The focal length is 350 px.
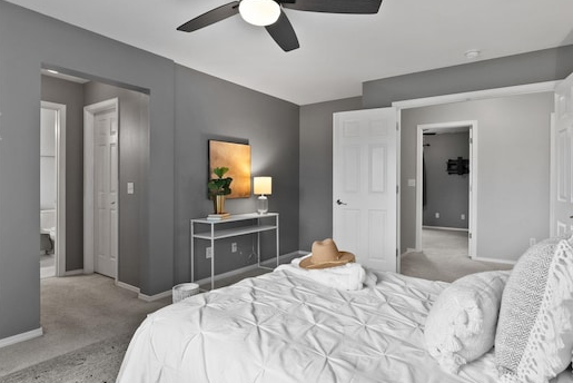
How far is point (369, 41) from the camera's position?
10.6ft

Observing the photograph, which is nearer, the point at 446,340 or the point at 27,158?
the point at 446,340

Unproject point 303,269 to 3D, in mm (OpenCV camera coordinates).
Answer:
(101, 467, 2106)

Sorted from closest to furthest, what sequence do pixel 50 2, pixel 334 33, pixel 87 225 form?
pixel 50 2 < pixel 334 33 < pixel 87 225

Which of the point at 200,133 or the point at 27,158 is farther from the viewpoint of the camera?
the point at 200,133

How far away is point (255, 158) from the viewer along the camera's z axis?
16.3 ft

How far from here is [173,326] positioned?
145 cm

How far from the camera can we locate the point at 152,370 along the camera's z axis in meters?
1.42

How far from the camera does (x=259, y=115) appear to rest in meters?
5.02

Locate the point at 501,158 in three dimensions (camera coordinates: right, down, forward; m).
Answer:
(3.23, -0.49, 5.22)

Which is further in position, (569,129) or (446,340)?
(569,129)

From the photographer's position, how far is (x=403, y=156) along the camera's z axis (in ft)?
19.3

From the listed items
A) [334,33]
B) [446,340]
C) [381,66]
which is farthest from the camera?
[381,66]

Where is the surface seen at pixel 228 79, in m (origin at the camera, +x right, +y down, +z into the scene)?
(-0.72, -1.40, 4.46)

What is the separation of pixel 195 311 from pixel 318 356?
2.07 feet

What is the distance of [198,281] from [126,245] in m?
0.91

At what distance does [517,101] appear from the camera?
200 inches

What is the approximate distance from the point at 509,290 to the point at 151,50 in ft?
11.7

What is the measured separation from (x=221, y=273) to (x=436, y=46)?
3.46 metres

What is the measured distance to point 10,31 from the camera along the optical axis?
263 centimetres

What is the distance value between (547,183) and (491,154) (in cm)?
84

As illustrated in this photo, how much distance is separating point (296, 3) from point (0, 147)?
2.32 metres

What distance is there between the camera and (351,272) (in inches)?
75.2
